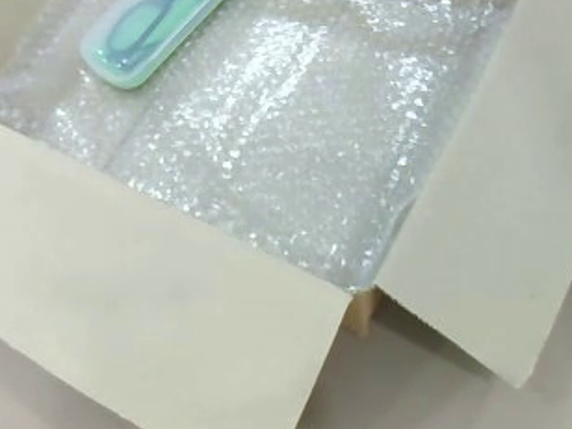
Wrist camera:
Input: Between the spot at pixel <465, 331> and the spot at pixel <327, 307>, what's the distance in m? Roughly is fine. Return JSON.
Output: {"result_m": 0.07}
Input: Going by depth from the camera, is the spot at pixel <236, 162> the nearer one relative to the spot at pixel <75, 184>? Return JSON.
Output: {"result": false}
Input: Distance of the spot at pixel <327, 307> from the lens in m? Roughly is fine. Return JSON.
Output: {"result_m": 0.33}
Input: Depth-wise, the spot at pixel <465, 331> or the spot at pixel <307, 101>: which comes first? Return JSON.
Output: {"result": "spot at pixel <465, 331>"}
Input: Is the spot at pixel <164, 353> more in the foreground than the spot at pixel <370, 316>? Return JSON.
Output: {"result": true}
